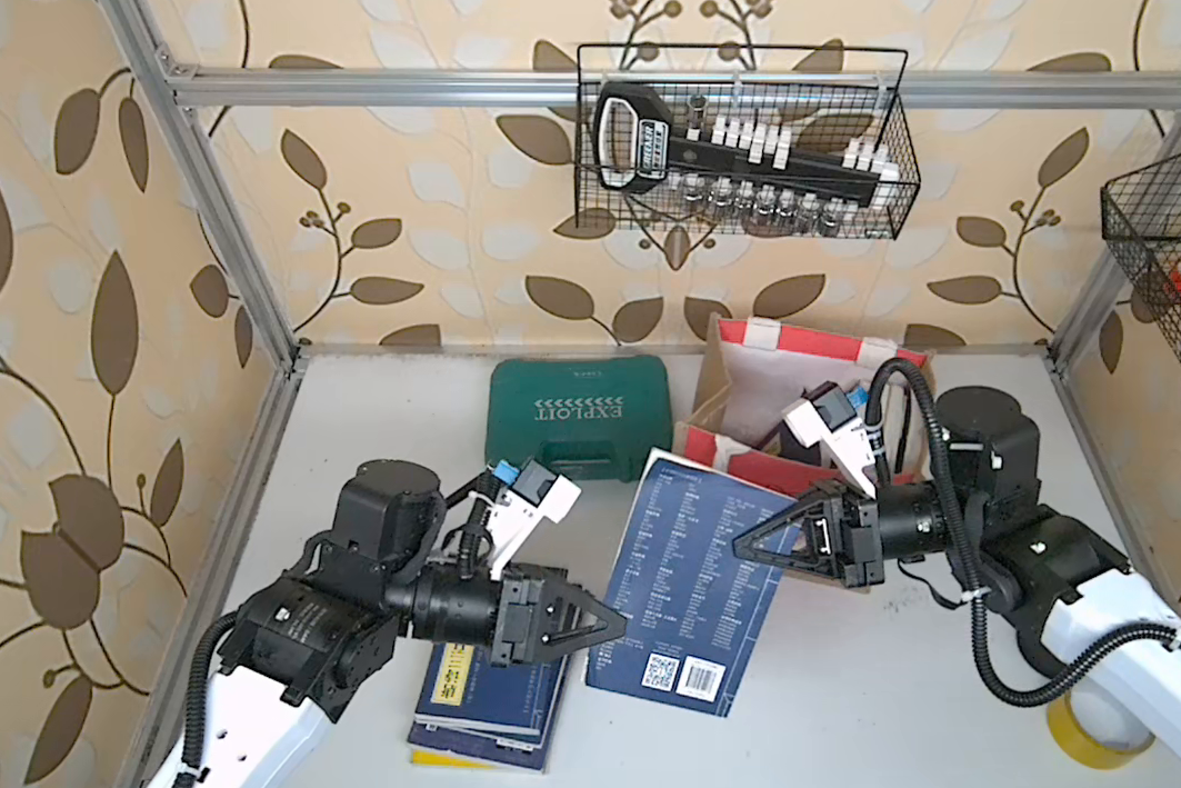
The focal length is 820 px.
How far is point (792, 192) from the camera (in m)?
0.88
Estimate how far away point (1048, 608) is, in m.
0.53
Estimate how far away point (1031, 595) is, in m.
0.54
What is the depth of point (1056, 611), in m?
0.53
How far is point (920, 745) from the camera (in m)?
0.85
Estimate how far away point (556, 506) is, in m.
0.60
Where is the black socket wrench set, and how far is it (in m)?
(651, 145), 0.867 m
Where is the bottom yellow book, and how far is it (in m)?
(438, 758), 0.840 m
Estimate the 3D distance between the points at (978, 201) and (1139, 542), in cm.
48.9
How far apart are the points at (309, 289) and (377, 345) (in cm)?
12.9
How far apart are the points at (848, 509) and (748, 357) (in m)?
0.37
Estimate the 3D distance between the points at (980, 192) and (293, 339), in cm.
99.6
